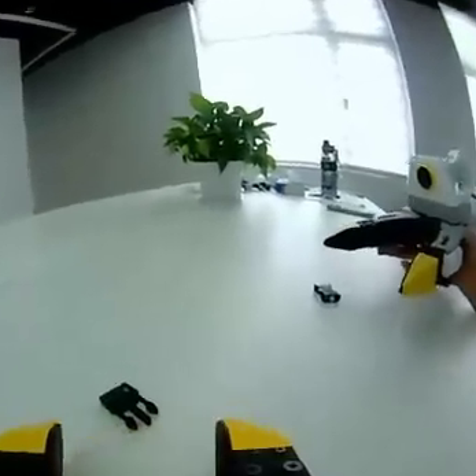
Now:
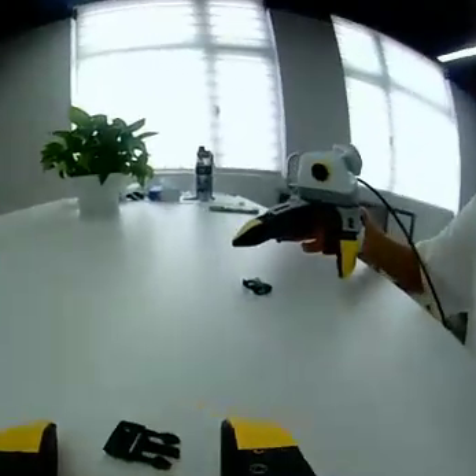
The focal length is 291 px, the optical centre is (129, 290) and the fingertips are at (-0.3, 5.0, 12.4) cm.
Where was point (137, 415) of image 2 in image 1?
[141, 384]
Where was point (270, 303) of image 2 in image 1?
[339, 314]
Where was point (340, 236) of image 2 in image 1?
[424, 251]
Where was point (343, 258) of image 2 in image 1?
[410, 273]
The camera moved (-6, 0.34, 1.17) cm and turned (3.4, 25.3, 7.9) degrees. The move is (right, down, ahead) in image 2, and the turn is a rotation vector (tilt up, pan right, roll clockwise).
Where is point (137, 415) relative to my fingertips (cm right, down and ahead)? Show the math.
Match in image 1: (141, 384)
Lens distortion: small
Corrected for the turn = (141, 384) rotated by (-3.4, -25.3, -7.9) degrees = (21, 418)
Shift in x = 21 - 137 = -116 px
Pixels from centre = 21 - 129 = -108 px
Depth = (focal length × move right - pixels from centre × move ahead) / shift = (291 × (-6) - (-108) × 1.17) / (-116) = (-1746 - (-126.36)) / (-116) = -1619.64 / (-116) = 14.0 cm
Right of the camera ≈ 0.4 cm
Down from the camera ≈ 6.4 cm
From the fingertips = (right, down, depth) - fingertips = (0.4, 6.4, 14.0) - (-0.3, 5.0, 12.4) = (0.7, 1.4, 1.6) cm
Would the fingertips close on that exact spot? no
